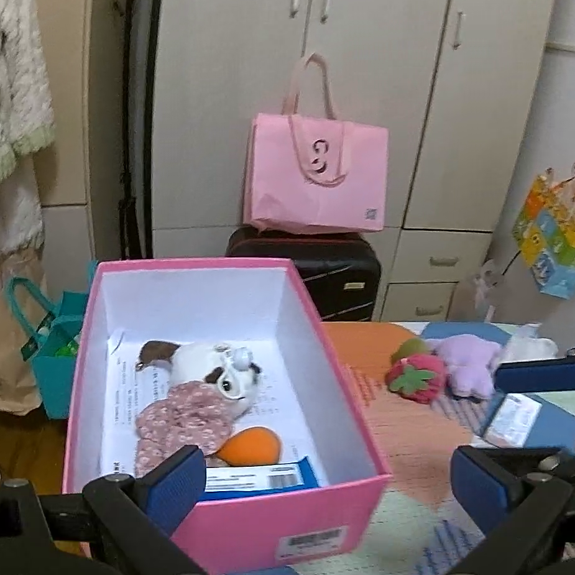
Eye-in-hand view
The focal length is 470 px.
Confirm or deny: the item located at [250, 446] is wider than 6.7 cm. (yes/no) No
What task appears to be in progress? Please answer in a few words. Sorting items into a box
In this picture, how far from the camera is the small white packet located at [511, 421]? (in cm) Around 47.5 cm
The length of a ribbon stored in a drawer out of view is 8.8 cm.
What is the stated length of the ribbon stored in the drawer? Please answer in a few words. 8.8 cm
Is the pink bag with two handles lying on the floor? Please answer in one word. No
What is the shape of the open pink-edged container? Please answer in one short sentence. The container is rectangular.
